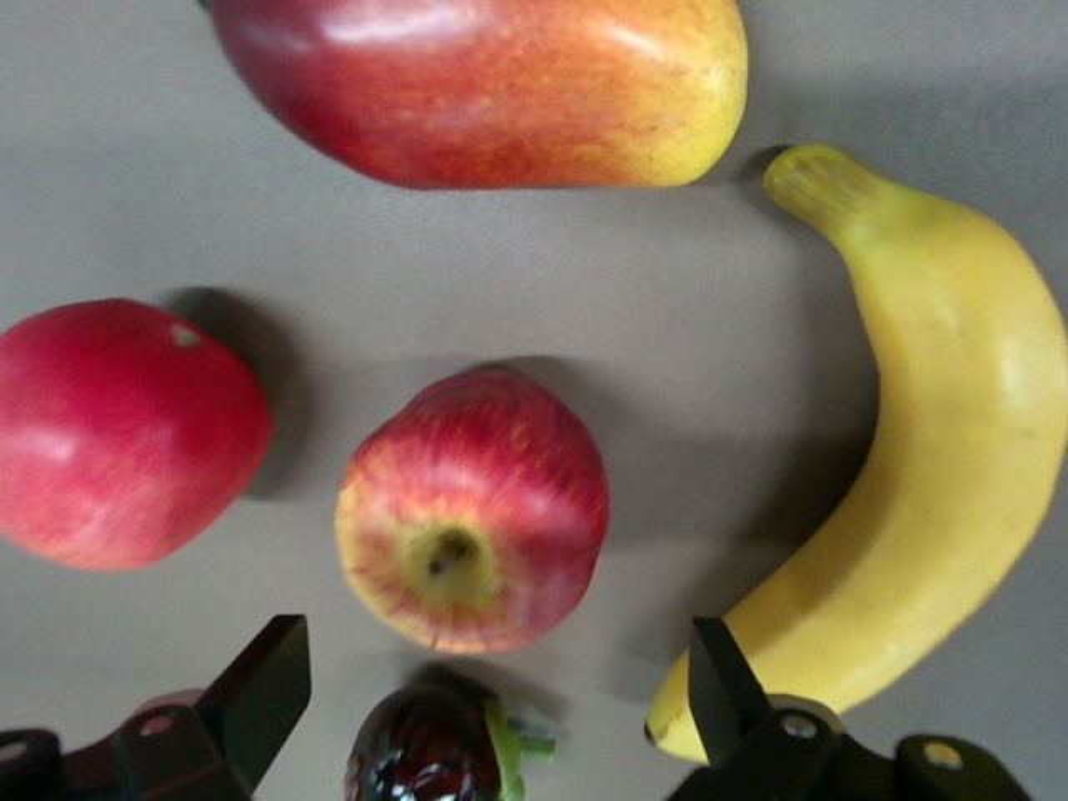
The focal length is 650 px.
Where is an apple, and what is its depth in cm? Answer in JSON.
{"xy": [473, 508], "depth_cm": 15.0}
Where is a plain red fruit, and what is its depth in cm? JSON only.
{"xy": [125, 433], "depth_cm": 16.3}
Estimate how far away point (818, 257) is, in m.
0.17
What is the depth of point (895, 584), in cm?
16.4
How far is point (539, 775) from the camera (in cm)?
26.8
